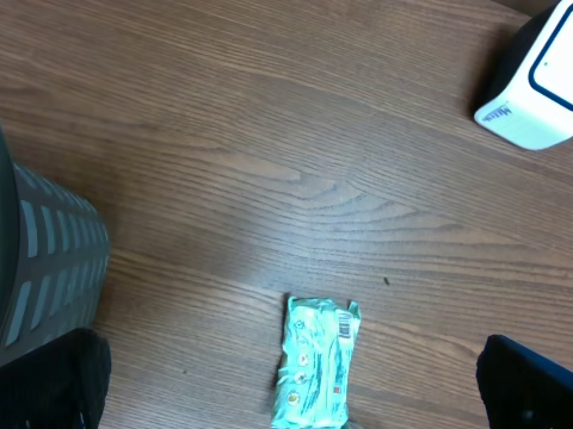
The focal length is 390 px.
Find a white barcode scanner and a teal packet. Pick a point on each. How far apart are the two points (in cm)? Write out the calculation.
White barcode scanner: at (572, 47), depth ≈ 35.6 cm
Teal packet: at (320, 323), depth ≈ 37.1 cm
Difference across the image ≈ 35.0 cm
Depth difference = 37.1 - 35.6 = 1.5 cm
Total distance = √(difference across the image² + depth difference²) = √(35.0² + 1.5²) = 35.0 cm
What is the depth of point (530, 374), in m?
0.076
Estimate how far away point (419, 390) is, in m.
0.410
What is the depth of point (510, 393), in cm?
8.3
